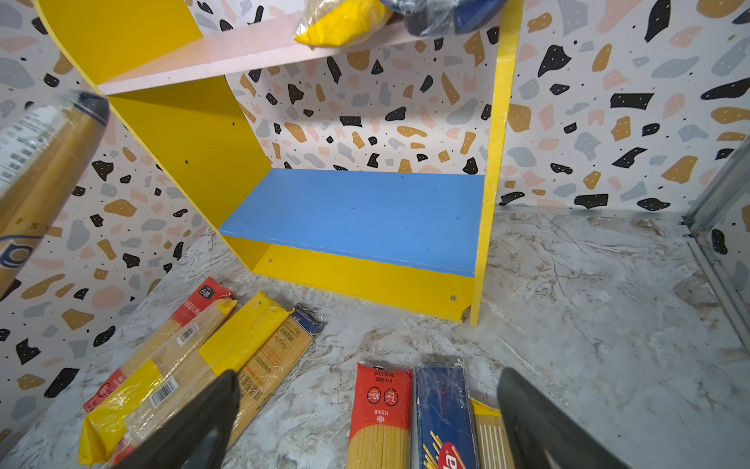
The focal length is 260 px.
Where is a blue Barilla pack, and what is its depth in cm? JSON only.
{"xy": [446, 438], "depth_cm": 31.8}
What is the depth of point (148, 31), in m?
0.394
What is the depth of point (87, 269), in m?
0.616
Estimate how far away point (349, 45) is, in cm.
18.6
